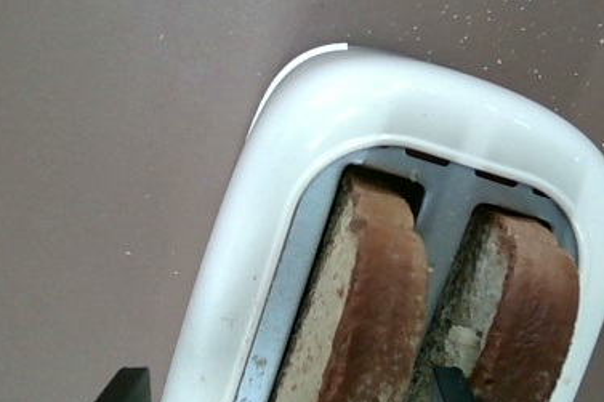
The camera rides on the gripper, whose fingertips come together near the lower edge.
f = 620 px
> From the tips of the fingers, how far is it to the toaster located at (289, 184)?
around 0.056 meters
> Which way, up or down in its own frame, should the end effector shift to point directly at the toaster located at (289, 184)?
up
